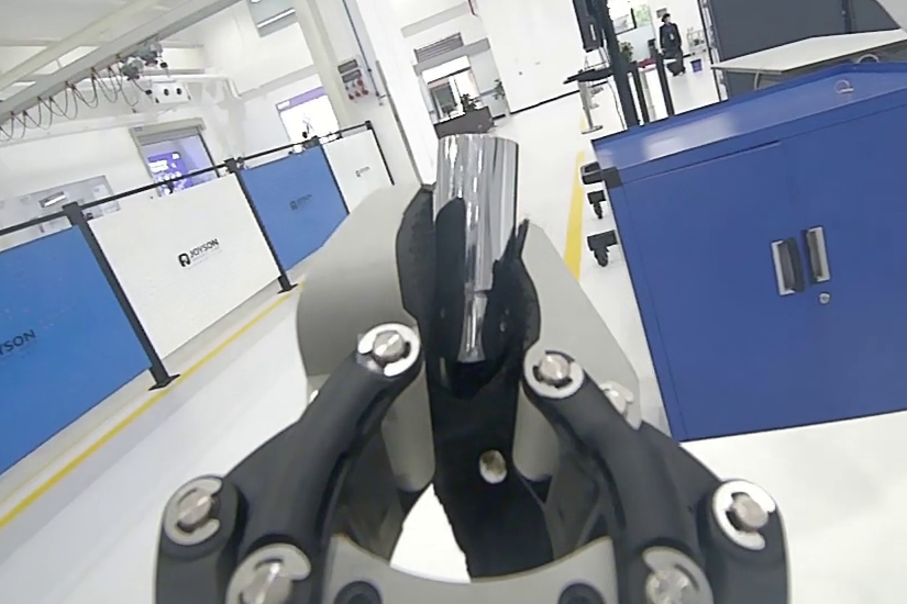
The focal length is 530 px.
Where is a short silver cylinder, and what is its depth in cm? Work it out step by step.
Position in the image: (475, 167)
Edge pixels: (472, 362), (477, 134)
Span in the image = sqrt((477 - 472)^2 + (362 - 134)^2) = 228 px
Physical span: about 5.0 cm
Depth = focal length * physical span / span in the image = 530 * 5.0 / 228 = 11.6 cm
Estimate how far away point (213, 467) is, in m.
2.03
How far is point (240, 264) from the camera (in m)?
4.00
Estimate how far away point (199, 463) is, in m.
2.08
